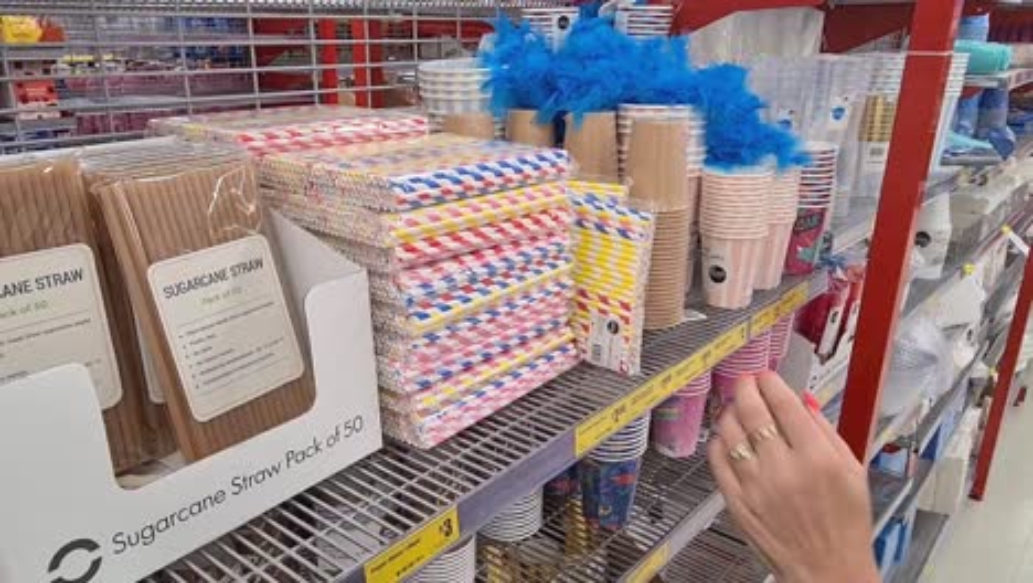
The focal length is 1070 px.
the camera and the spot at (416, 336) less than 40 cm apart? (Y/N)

N.

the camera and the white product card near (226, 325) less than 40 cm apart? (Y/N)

N.

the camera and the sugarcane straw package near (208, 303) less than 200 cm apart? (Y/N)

Y.

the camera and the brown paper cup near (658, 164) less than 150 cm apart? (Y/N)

Y.

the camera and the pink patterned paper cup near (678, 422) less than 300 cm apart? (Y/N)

Y.

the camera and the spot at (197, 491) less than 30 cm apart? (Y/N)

N.

